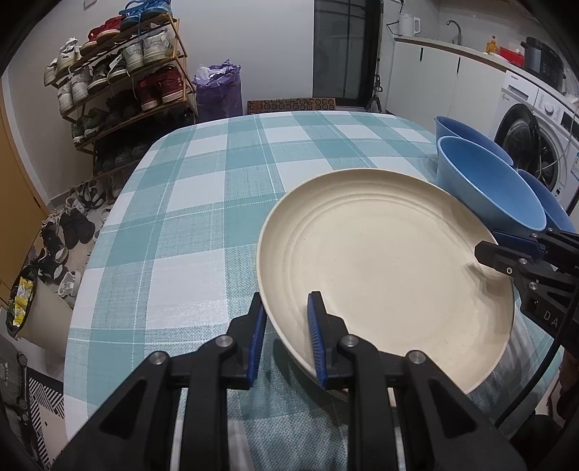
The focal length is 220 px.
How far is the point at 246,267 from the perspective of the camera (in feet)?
0.634

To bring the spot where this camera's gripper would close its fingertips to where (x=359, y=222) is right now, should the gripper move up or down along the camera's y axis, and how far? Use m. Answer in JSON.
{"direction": "up", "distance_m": 0.050}

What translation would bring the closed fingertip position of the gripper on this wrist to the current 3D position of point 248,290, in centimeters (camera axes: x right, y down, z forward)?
(-3.2, 0.6, 4.7)

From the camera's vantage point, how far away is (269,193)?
26.3 centimetres

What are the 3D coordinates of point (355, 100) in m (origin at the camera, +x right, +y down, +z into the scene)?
(0.627, -1.296, 1.697)

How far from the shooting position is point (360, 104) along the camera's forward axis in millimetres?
1723

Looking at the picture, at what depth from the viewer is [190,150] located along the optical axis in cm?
35.7

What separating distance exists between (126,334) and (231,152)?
0.306m

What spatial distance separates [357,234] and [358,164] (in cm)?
18.9

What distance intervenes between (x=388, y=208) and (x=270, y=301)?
0.138 meters

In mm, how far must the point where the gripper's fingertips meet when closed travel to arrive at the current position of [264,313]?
28

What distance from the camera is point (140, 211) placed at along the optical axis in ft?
0.815

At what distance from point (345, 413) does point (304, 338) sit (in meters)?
0.070

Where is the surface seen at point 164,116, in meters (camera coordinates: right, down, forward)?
(-0.645, -0.650, 0.893)

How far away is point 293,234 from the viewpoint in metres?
0.162

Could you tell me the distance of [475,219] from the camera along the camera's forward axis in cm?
14.8

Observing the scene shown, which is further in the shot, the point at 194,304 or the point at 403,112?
the point at 403,112

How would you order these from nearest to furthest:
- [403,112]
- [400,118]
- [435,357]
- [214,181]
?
1. [435,357]
2. [214,181]
3. [400,118]
4. [403,112]

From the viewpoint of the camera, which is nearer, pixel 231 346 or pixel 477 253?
pixel 231 346

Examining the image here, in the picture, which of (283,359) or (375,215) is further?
(375,215)

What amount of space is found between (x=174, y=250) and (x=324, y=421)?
0.665ft

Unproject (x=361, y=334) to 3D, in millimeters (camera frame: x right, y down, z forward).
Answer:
(45, 57, 123)

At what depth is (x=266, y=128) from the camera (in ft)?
1.339

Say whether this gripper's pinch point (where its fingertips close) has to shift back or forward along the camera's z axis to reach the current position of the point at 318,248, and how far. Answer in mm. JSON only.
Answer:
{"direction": "forward", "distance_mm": 29}

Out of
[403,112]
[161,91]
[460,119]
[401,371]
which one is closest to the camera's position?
[401,371]

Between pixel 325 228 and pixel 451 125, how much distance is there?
0.393 meters

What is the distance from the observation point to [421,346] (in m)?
0.112
